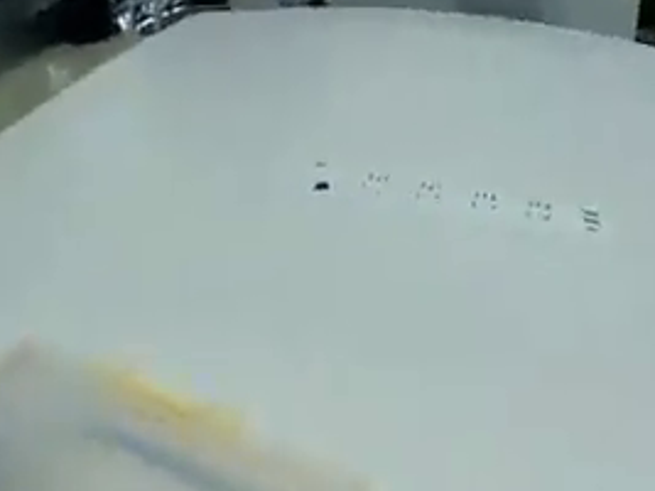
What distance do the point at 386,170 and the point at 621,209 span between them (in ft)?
0.642

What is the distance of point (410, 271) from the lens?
0.323 m

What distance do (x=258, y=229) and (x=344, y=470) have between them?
19.6cm

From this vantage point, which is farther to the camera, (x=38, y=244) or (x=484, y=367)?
(x=38, y=244)

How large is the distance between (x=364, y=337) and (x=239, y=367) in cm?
7.1

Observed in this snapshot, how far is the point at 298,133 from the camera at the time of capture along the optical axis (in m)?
0.485

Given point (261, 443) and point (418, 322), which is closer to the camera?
point (261, 443)

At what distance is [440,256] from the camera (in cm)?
33.2

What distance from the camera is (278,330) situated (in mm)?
293

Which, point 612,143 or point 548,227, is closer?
point 548,227

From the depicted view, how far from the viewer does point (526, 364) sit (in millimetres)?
259

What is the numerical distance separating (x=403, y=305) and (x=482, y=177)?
15.6 centimetres

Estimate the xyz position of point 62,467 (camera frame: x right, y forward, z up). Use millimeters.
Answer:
(-134, 224, -116)

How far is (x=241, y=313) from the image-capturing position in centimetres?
30.6

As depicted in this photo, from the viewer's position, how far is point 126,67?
2.482ft

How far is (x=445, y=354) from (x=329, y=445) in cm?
8.0

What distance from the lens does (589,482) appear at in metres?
0.202

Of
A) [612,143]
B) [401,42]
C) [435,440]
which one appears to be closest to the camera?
[435,440]

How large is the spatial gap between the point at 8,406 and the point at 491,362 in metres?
0.280

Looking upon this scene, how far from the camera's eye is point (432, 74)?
1.924ft

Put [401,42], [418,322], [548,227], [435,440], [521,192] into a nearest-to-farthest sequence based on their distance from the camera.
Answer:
[435,440] → [418,322] → [548,227] → [521,192] → [401,42]

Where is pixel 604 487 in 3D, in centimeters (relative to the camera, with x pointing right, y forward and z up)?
(13.5, 19.8, -10.7)

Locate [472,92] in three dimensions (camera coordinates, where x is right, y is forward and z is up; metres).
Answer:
(0.163, 0.537, 0.167)
